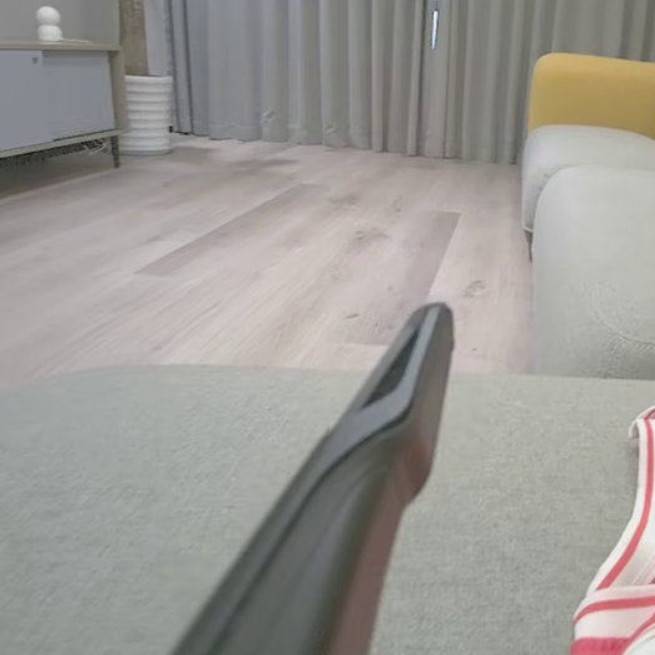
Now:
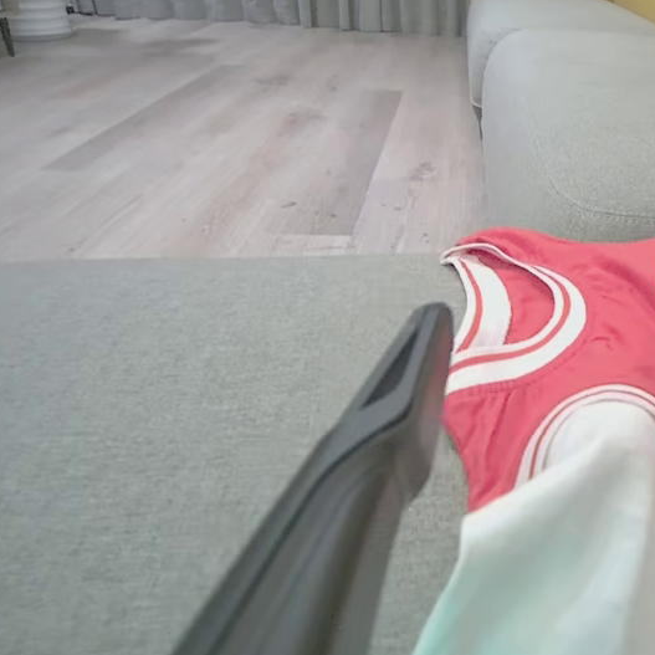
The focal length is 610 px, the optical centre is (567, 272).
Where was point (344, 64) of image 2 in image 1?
[409, 186]
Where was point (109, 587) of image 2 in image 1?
hidden
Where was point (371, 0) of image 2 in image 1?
[436, 130]
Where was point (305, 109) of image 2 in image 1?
[371, 227]
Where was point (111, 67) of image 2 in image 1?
[202, 182]
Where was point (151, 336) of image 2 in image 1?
[277, 433]
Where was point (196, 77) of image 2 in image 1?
[277, 194]
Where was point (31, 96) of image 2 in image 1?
[131, 205]
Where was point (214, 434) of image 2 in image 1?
hidden
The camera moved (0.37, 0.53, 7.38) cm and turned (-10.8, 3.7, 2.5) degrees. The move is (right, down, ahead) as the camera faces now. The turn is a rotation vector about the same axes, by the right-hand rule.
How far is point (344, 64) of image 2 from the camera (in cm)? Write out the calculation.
Same point in image 1: (409, 186)
Lens distortion: small
With the camera's turn undone = (409, 186) rotated by (10.8, -3.7, -2.5) degrees = (351, 70)
Shift in x = 351 − 344 = 7 px, too small to triangulate
Depth ≈ 248.7 cm
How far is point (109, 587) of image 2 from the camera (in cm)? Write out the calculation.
Same point in image 1: hidden, so can't triangulate
Depth ≈ 16.6 cm
